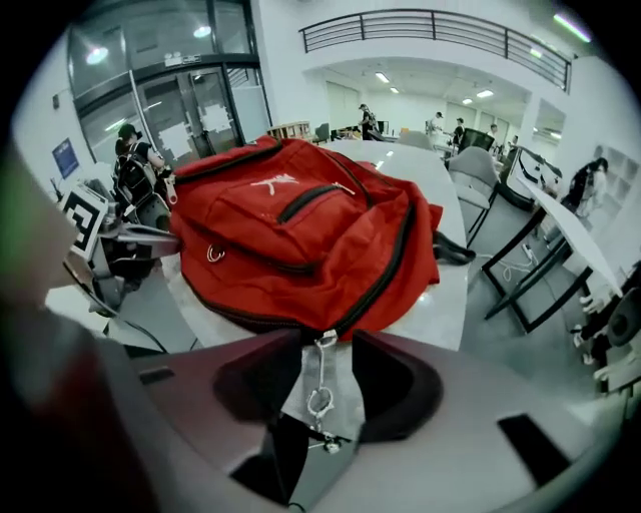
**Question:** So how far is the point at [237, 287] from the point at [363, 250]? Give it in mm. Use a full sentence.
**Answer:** The distance separating the point at [237, 287] and the point at [363, 250] is roughly 143 millimetres.

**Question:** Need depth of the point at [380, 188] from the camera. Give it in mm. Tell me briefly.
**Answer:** The depth of the point at [380, 188] is 246 millimetres.

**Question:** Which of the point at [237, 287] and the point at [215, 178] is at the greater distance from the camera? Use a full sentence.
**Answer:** Measured from the camera, the farther of the point at [237, 287] and the point at [215, 178] is the point at [215, 178].

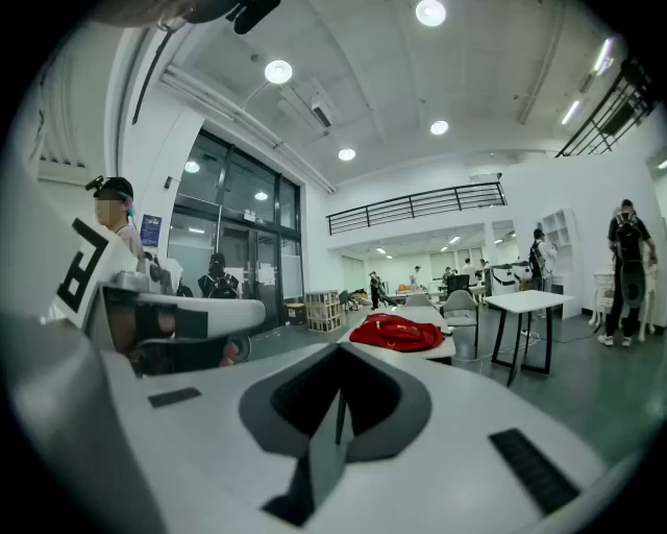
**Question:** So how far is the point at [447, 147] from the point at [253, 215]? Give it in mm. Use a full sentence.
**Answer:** The distance separating the point at [447, 147] and the point at [253, 215] is roughly 6512 millimetres.

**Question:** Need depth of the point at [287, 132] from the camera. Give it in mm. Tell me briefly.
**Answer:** The depth of the point at [287, 132] is 3756 millimetres.

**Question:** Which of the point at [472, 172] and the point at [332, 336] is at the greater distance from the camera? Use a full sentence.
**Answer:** Measured from the camera, the farther of the point at [472, 172] and the point at [332, 336] is the point at [472, 172].

